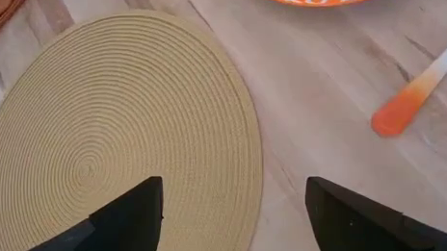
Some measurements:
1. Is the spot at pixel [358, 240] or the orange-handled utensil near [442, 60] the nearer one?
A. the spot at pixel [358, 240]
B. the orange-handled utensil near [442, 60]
A
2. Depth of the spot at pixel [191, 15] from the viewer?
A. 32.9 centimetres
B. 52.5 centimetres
A
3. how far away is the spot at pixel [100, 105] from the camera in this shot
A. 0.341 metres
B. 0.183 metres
A
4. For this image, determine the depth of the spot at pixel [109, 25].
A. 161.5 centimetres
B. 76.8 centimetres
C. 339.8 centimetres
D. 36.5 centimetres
D
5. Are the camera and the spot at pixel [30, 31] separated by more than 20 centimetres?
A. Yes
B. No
A
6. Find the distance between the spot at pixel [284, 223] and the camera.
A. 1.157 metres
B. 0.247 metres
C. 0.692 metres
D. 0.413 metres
B
